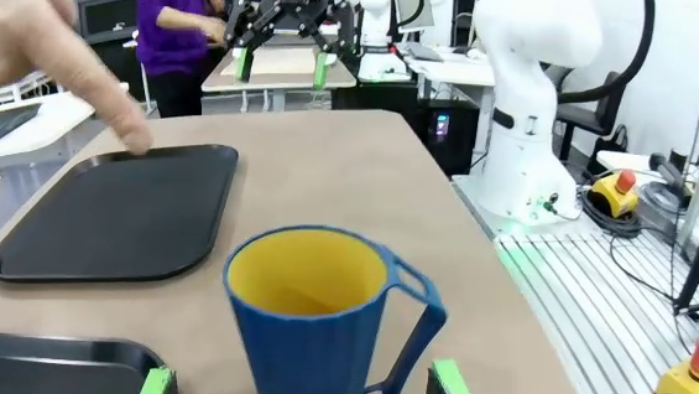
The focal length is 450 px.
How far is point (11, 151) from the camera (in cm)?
83.3
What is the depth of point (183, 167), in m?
0.62
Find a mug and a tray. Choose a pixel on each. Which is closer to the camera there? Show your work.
Mug: pixel (307, 286), depth ≈ 25.6 cm
Tray: pixel (123, 218), depth ≈ 49.9 cm
Depths: 25.6 < 49.9
Closer: mug
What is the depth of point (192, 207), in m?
0.52
